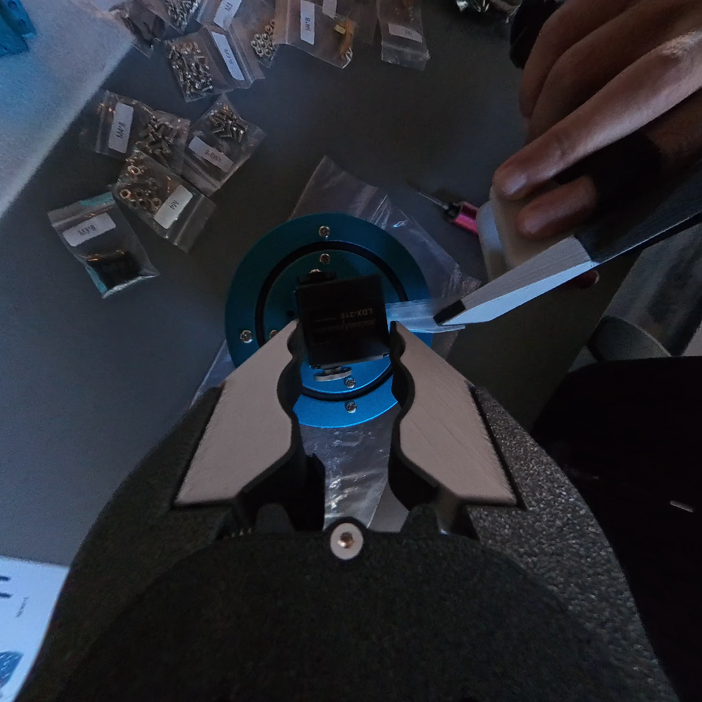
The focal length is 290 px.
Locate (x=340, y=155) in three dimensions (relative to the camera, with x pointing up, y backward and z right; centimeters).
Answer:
(15.5, -23.3, -0.8)

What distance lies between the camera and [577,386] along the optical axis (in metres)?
0.389

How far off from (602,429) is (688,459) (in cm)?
7.5

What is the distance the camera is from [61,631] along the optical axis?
0.045 metres

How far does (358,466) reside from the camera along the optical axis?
256 mm

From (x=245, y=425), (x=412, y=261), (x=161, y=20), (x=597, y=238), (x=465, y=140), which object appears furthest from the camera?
(x=465, y=140)

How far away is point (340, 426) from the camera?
171mm

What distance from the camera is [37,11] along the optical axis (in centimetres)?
17.9

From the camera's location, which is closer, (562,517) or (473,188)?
(562,517)

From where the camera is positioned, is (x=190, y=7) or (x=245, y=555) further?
(x=190, y=7)

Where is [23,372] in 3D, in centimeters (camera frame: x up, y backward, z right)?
(-1.4, -19.3, -21.4)

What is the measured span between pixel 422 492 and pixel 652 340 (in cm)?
58.5

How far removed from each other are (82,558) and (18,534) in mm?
244

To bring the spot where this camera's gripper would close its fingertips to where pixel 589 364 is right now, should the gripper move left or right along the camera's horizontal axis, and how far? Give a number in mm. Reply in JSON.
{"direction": "right", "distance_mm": 341}

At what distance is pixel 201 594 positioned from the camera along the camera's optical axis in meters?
0.045

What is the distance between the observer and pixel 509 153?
27.1 cm

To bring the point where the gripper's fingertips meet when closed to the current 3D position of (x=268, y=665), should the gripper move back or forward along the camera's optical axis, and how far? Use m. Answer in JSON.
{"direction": "back", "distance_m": 0.114}

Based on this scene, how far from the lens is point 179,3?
0.198m

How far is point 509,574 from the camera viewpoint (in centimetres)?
4.8

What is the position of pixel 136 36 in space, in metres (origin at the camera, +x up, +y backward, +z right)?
(0.207, -0.193, -0.140)

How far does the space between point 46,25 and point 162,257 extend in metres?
0.147

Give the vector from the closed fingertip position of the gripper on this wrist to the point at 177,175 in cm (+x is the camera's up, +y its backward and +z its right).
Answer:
(10.5, -4.7, -11.8)

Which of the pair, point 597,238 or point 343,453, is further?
point 343,453

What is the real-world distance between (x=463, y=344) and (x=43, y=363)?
0.319 metres

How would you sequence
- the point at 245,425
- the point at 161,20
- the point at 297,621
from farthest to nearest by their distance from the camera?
1. the point at 161,20
2. the point at 245,425
3. the point at 297,621

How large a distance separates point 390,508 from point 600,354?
1.350ft

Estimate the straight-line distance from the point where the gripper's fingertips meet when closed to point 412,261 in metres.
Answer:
0.059
